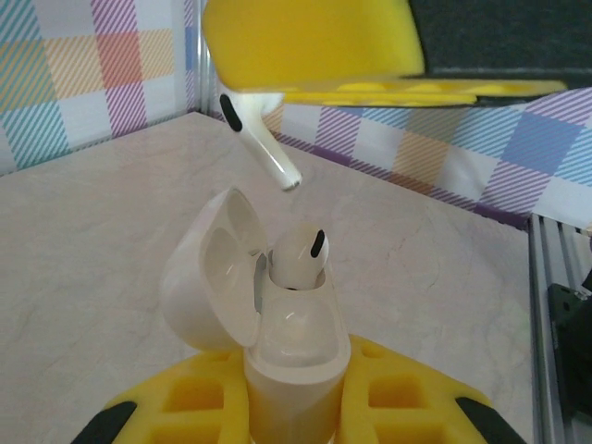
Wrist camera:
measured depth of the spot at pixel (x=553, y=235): 0.602 metres
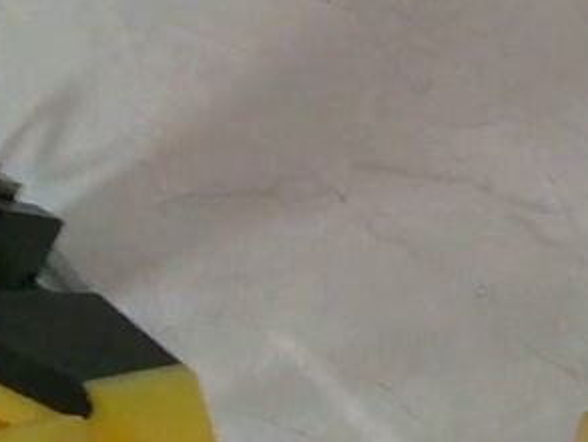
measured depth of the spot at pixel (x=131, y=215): 0.490 metres
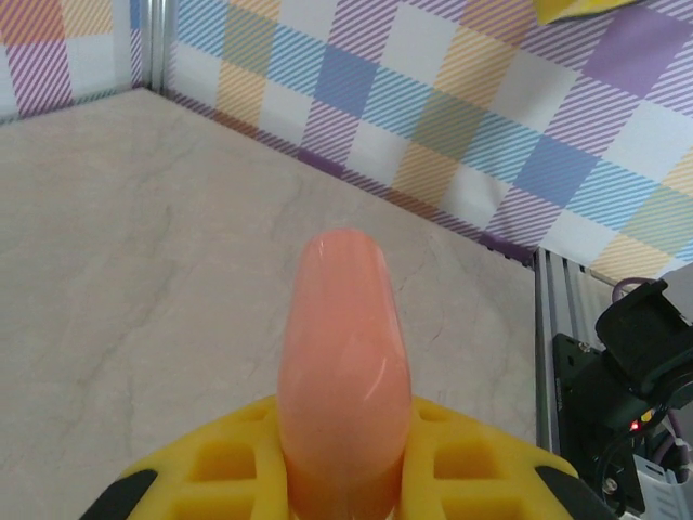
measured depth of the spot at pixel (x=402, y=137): 0.688 metres
